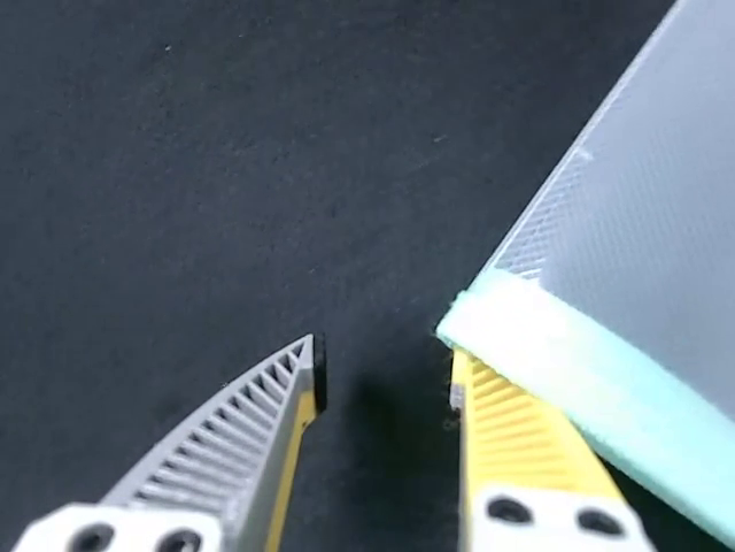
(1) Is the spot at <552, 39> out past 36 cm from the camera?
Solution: no
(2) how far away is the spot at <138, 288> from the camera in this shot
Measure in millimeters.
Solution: 160 mm
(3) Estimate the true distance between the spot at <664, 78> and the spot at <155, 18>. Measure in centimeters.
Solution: 16.4 cm
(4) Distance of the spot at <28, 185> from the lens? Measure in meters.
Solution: 0.182 m
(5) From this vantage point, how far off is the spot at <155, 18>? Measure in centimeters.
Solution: 18.6 cm
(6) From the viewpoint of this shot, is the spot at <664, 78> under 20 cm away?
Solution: yes
